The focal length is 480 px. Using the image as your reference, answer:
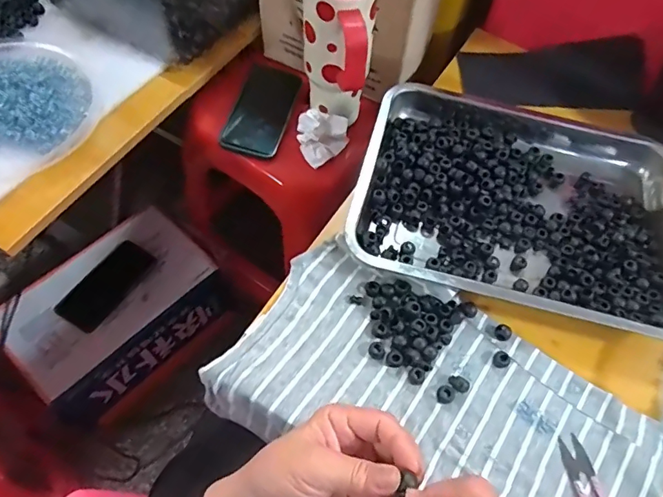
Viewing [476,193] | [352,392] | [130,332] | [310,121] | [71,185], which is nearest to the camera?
[352,392]

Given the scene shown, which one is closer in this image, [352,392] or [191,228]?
[352,392]

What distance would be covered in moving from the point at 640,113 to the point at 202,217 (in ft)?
2.236

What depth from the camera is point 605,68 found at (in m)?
0.633

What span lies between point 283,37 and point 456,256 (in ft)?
1.445

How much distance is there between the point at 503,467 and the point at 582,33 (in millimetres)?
637

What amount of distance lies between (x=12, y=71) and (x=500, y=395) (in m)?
0.695

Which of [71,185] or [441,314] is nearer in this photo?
[441,314]

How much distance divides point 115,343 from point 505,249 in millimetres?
623

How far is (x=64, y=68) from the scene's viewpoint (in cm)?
65.7

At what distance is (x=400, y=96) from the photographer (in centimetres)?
57.0

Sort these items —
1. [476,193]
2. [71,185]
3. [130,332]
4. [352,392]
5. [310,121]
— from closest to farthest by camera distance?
[352,392] → [476,193] → [71,185] → [310,121] → [130,332]

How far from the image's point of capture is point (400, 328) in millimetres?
456

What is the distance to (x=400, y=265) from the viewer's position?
1.530 ft

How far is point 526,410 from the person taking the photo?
430 millimetres

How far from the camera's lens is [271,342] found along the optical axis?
0.453 m

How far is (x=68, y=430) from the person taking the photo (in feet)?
2.778

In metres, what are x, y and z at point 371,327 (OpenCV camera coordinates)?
(0.039, 0.076, 0.462)

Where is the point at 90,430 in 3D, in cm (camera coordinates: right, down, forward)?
(-42.0, 31.9, 86.9)

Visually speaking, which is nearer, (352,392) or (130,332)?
(352,392)

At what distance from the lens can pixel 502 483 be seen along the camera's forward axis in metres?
0.401

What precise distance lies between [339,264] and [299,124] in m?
0.270

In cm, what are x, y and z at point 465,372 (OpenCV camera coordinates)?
(12.6, 11.5, 44.6)
